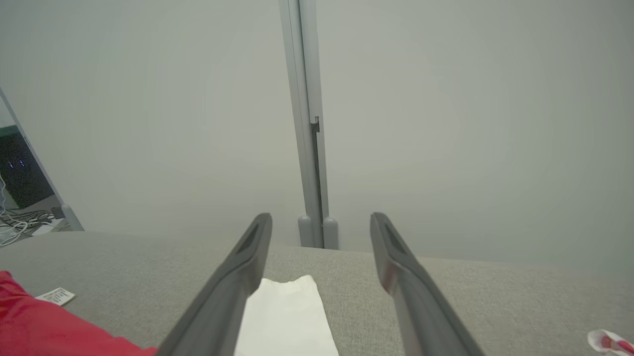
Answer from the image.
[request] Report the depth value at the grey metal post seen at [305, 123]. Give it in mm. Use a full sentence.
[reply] The grey metal post seen at [305, 123] appears at a camera distance of 579 mm.
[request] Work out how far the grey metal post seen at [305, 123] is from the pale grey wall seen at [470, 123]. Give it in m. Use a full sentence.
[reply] The Euclidean distance from the grey metal post seen at [305, 123] to the pale grey wall seen at [470, 123] measures 0.350 m.
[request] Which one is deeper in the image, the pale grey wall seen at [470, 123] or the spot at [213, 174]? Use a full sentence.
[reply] In terms of distance to the camera, between the spot at [213, 174] and the pale grey wall seen at [470, 123] the larger belongs to the spot at [213, 174].
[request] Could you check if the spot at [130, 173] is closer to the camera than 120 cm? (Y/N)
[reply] Y.
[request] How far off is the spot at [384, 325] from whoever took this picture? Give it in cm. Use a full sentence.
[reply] The distance from the camera to the spot at [384, 325] is 23.3 cm.
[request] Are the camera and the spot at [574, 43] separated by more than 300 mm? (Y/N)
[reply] Y.
